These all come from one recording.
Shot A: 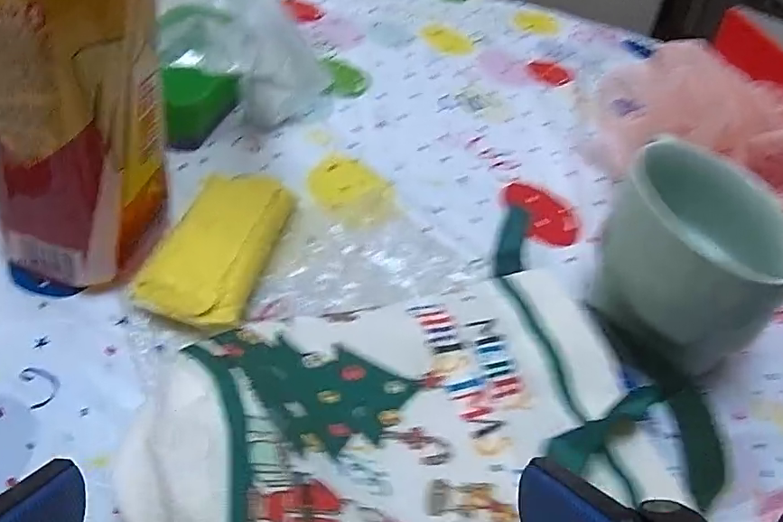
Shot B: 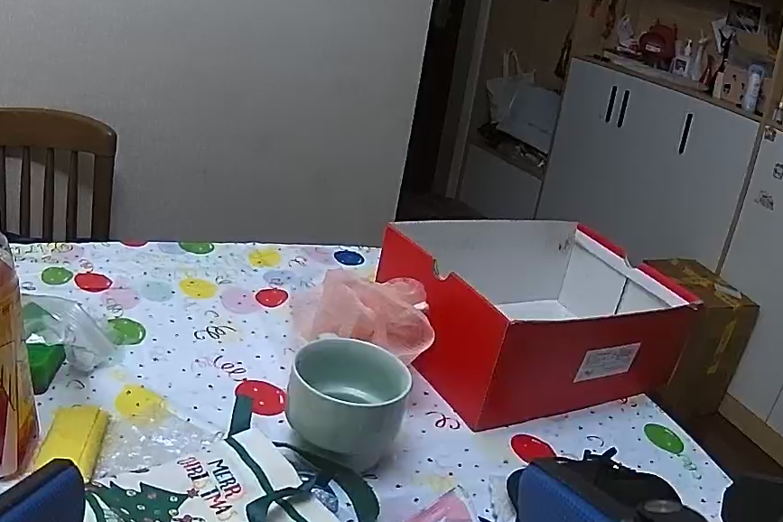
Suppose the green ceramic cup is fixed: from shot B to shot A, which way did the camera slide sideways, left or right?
Left.
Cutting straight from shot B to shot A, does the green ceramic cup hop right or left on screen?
Right.
